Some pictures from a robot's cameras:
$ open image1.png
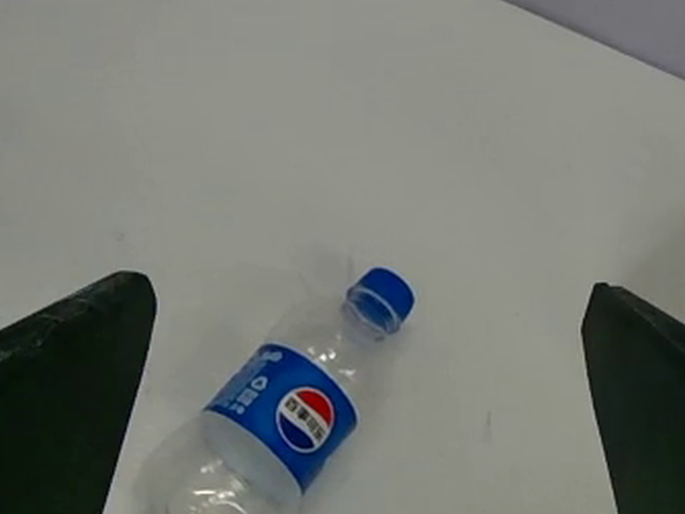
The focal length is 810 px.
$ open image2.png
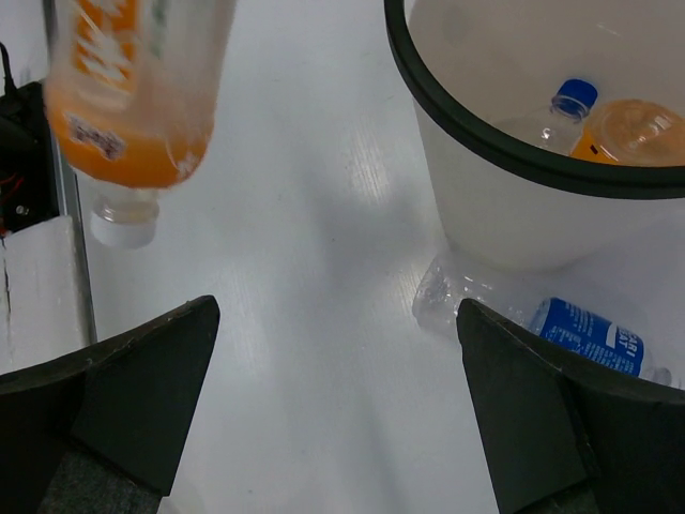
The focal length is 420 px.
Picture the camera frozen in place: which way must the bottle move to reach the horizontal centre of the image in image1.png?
right
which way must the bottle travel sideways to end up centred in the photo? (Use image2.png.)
right
